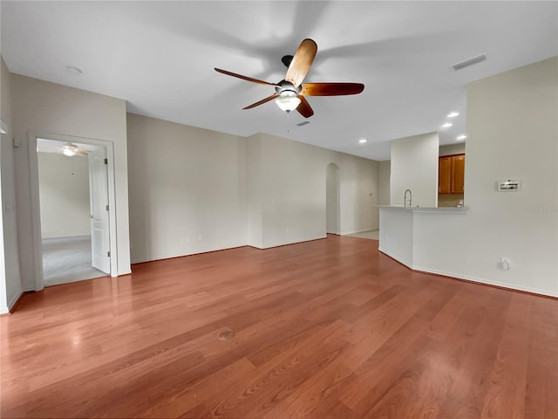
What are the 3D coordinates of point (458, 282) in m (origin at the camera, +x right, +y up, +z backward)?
(2.62, -1.07, -3.30)

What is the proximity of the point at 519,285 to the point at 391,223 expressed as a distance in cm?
216

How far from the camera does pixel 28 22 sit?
6.74 feet

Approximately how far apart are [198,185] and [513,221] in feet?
17.9

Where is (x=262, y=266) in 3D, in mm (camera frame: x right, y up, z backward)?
(-300, -1061, -4191)

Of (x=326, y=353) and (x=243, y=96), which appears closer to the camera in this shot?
(x=326, y=353)

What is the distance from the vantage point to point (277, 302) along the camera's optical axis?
8.88ft

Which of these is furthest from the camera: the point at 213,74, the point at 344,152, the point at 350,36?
the point at 344,152

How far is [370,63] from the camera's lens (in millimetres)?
2691

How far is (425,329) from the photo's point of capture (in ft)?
6.94

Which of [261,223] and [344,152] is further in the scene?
[344,152]

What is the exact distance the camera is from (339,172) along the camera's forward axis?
7.88 meters

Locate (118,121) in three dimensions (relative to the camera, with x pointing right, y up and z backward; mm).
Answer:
(-2579, 1405, -3615)

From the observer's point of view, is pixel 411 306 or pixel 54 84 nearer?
pixel 411 306

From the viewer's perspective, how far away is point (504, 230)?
3041 mm

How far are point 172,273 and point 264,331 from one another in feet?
7.79

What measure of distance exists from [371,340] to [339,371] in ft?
1.67

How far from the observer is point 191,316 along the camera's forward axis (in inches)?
94.1

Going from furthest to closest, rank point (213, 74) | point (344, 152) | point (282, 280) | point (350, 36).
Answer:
point (344, 152), point (282, 280), point (213, 74), point (350, 36)

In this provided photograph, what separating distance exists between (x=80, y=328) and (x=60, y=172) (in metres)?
7.69

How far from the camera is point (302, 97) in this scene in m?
2.67

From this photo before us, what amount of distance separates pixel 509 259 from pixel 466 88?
2.50m

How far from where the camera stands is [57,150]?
6.83 meters
